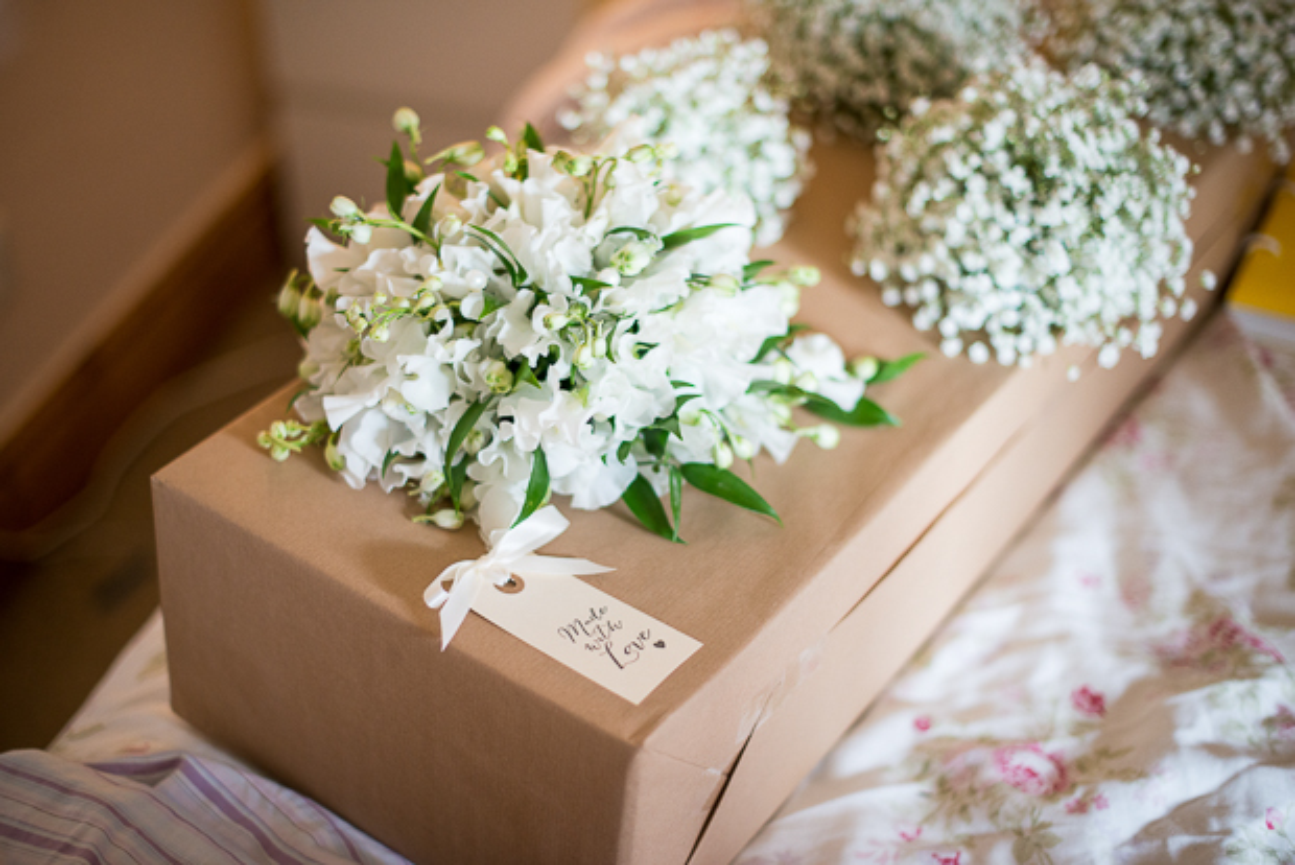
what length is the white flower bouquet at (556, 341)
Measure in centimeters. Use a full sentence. The real-world length of the white flower bouquet at (556, 341) comes to approximately 22.8 cm.
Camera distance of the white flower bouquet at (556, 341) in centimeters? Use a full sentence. The camera sees the white flower bouquet at (556, 341) at a depth of 45.3 cm.
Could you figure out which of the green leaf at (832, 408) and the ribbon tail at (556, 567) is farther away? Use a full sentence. Comparing the ribbon tail at (556, 567) and the green leaf at (832, 408), the more distant object is the green leaf.
